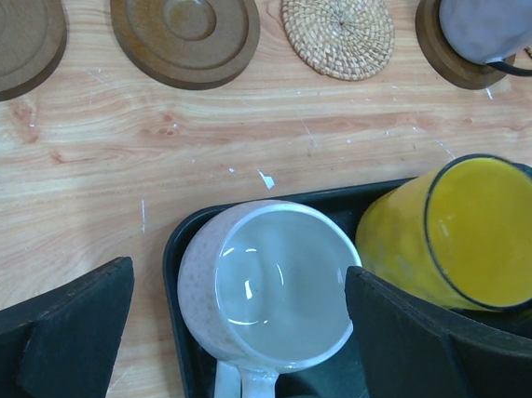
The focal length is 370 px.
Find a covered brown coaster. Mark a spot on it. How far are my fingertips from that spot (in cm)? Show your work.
Where the fingertips would meet: pixel (237, 271), depth ≈ 14.9 cm
Covered brown coaster: pixel (191, 44), depth ≈ 26.2 cm
Ahead = object depth − fingertip depth = 26.2 − 14.9 = 11.3 cm
Right of the fingertips ≈ -3.4 cm
Down from the fingertips ≈ -15.1 cm
Distance = √(ahead² + right² + down²) = √(11.3² + (-3.4)² + (-15.1)²) = 19.2 cm
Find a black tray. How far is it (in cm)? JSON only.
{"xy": [336, 380], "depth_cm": 26.0}
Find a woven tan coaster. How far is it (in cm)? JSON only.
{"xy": [344, 37], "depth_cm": 30.5}
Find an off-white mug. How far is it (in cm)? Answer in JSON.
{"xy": [262, 298], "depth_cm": 24.5}
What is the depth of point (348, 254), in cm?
18.9
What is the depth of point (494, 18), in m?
0.288
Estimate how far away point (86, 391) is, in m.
0.107
